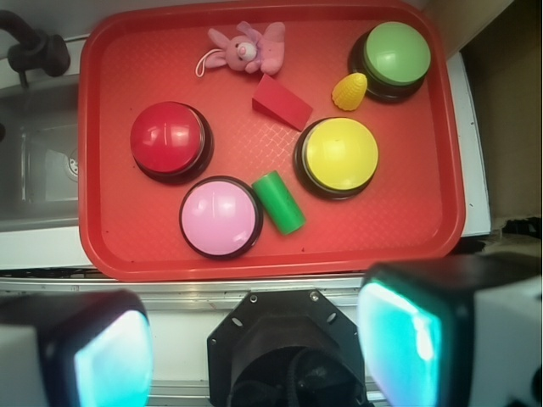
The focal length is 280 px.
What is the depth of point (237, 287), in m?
0.298
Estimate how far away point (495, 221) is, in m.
0.300
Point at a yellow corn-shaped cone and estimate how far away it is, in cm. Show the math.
Location: (349, 91)
Endpoints: (337, 106), (366, 77)
Size in pixels = √((366 - 337)² + (106 - 77)²) = 41 px
Actual size ≈ 4.1 cm
Distance from the camera = focal length × actual size / size in pixels = 280 × 4.1 / 41 = 28.0 cm
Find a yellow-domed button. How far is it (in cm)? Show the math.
Location: (339, 155)
Endpoints: (305, 154), (377, 154)
Size in pixels = 377 - 305 = 72 px
Actual size ≈ 7.2 cm
Distance from the camera = focal length × actual size / size in pixels = 280 × 7.2 / 72 = 28.0 cm
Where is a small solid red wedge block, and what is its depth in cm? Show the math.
Location: (282, 102)
Endpoints: (255, 89), (309, 118)
Size in pixels = √((309 - 255)² + (118 - 89)²) = 61 px
Actual size ≈ 6.4 cm
Distance from the camera = focal length × actual size / size in pixels = 280 × 6.4 / 61 = 29.4 cm
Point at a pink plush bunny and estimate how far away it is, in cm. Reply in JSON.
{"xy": [246, 48], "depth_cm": 28.0}
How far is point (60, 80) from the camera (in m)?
0.325
